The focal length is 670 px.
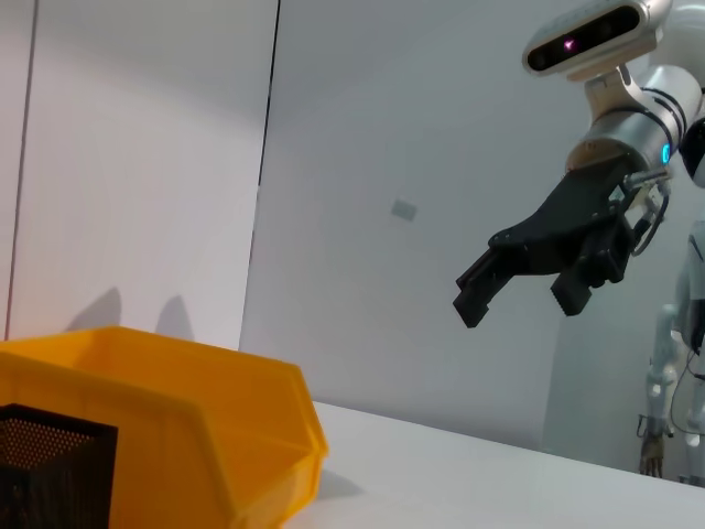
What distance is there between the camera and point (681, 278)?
6.471 feet

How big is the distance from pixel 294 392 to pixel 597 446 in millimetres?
2206

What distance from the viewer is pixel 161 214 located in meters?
0.674

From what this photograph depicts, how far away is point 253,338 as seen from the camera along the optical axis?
0.883m

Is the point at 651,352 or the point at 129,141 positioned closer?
the point at 129,141

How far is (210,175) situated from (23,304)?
29.0cm

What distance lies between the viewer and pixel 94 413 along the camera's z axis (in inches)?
16.67

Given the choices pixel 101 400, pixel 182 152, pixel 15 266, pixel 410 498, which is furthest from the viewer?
pixel 182 152

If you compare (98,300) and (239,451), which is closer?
(239,451)

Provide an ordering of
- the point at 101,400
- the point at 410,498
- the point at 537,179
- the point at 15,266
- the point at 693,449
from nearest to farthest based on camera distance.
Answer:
the point at 101,400 → the point at 15,266 → the point at 410,498 → the point at 537,179 → the point at 693,449

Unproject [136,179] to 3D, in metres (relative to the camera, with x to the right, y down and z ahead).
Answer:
(-0.195, -0.082, 0.628)

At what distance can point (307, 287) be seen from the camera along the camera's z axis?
862 millimetres

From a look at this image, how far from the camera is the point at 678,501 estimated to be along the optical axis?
662mm

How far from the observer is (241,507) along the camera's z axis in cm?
39.6

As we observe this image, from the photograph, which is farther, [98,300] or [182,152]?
[182,152]

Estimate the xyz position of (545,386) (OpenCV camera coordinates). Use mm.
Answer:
(238, 141, 802)

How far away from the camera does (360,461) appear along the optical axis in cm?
66.5

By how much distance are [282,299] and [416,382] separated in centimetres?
20.2

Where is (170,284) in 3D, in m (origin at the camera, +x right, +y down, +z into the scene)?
(-0.184, 0.018, 0.708)

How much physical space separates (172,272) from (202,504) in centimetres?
35.2

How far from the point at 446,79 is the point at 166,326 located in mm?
437

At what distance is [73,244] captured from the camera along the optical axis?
0.559 m

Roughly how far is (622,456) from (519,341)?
187.5cm
